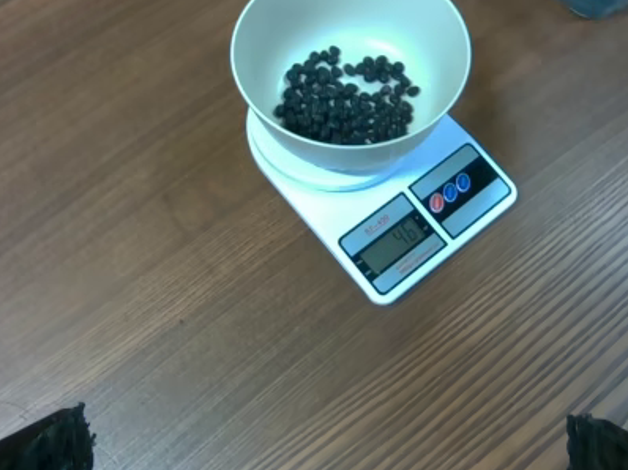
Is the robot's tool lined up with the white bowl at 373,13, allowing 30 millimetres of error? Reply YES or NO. NO
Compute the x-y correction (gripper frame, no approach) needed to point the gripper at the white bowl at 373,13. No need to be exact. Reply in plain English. The in-plane displacement from the gripper axis to the white bowl at 373,13 amounts to 26 millimetres right and 69 millimetres up.
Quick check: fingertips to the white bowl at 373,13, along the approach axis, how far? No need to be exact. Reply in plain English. The forward distance from the fingertips along the approach axis to the white bowl at 373,13 is 384 millimetres.
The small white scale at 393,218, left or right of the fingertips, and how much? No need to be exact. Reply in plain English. To line the gripper up with the small white scale at 393,218, it needs to move 41 millimetres right.
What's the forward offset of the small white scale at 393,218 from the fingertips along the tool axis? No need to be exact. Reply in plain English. To be level with the small white scale at 393,218, the gripper must still advance 300 millimetres.
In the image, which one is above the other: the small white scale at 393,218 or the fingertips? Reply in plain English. The small white scale at 393,218 appears above the fingertips in the image.
